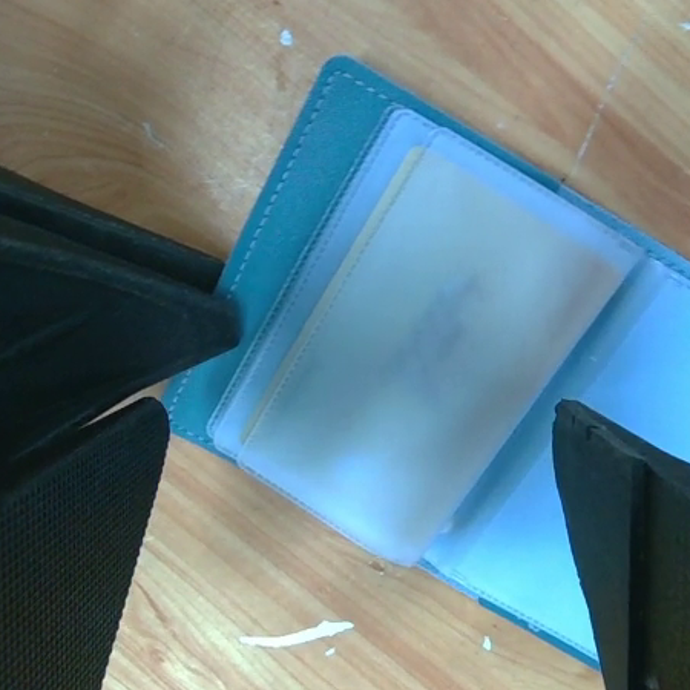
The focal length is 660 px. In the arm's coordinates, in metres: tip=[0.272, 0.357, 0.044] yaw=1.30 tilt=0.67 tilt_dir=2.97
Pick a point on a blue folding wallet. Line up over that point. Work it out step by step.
Blue folding wallet: at (451, 296)
Where the gripper would land: (363, 404)
Gap right in the image ≈ 0.020 m
Gap up in the image ≈ 0.026 m
Image right, in the arm's axes = (cos(yaw), sin(yaw)) = (cos(1.30), sin(1.30)) = (0.267, 0.964)
Image up, in the arm's axes = (-sin(yaw), cos(yaw)) = (-0.964, 0.267)
Move = gap right × image right + gap up × image up = 0.020 × (0.267, 0.964) + 0.026 × (-0.964, 0.267) = (-0.020, 0.026) m
Target = tip + move = (0.272, 0.357) + (-0.020, 0.026) = (0.252, 0.383) m
Distance to move = √((-0.020)² + 0.026²) = 0.033 m
Lined up to begin with (within 0.02 m)? 0.033 ≥ 0.02, so no
